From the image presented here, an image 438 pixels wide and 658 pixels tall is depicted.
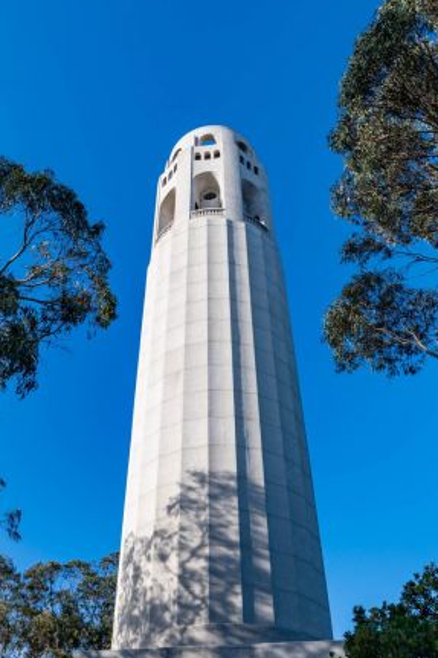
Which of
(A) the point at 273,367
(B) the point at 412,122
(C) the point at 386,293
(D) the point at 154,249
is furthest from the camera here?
(D) the point at 154,249

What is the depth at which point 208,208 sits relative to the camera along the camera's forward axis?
33.9m

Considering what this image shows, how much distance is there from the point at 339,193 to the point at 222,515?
11.3 metres

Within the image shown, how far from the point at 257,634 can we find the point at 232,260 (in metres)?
15.9

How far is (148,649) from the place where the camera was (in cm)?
1982

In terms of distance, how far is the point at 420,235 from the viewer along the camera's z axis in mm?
17184

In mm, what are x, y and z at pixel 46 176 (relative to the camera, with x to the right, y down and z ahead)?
(-4912, -4279, 20550)

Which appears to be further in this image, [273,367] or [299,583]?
[273,367]

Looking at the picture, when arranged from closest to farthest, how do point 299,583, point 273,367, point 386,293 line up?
point 386,293, point 299,583, point 273,367

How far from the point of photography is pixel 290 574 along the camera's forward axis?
23012 millimetres

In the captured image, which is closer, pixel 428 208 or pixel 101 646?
pixel 428 208

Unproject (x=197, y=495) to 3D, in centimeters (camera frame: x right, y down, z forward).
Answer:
(-74, 577, 2393)

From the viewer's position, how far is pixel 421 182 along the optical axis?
655 inches

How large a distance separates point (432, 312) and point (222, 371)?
391 inches

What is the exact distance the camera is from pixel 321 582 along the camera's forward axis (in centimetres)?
2430

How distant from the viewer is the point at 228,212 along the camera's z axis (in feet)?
109

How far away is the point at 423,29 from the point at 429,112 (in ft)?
5.01

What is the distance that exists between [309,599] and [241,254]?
14.9 metres

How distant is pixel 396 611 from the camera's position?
13.4 m

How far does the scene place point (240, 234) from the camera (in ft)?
105

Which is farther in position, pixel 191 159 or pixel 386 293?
pixel 191 159

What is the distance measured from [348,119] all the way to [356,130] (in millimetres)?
287

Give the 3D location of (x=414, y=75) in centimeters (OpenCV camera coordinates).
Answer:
(388, -499, 1483)
